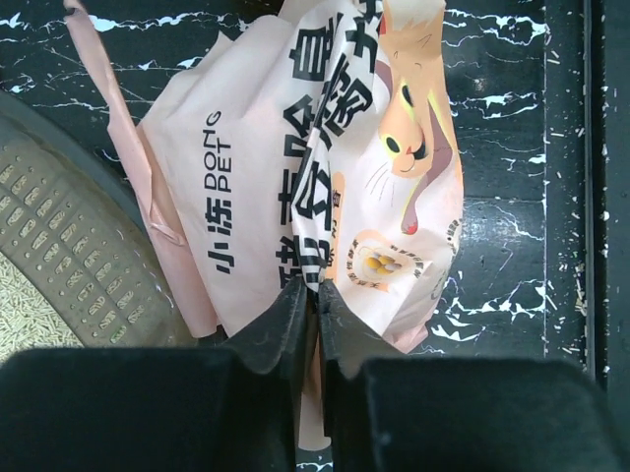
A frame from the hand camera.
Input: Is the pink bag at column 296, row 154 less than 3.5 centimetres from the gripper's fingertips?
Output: nope
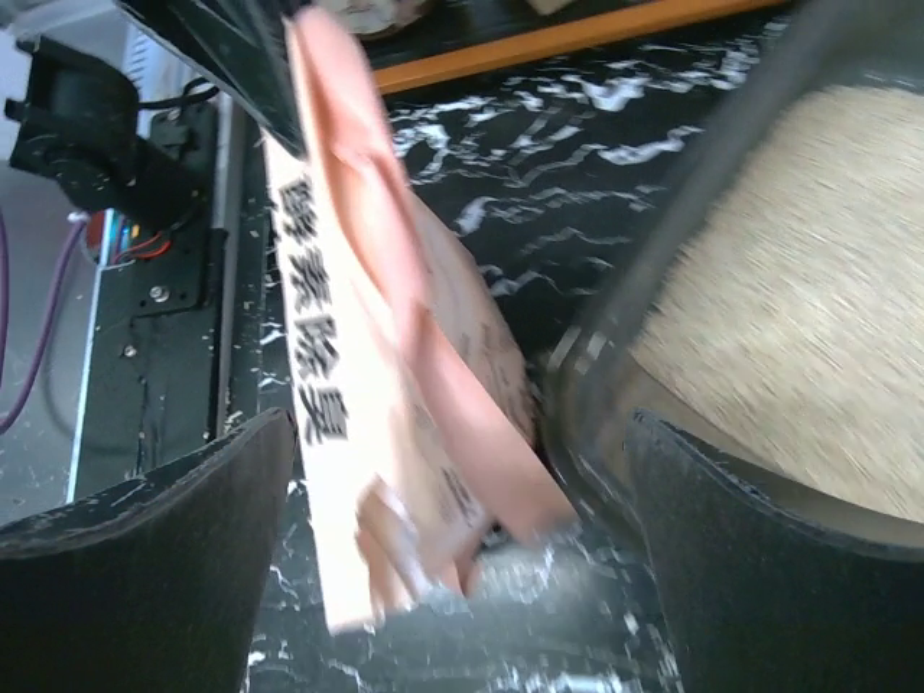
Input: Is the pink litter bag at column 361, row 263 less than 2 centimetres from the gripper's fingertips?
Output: nope
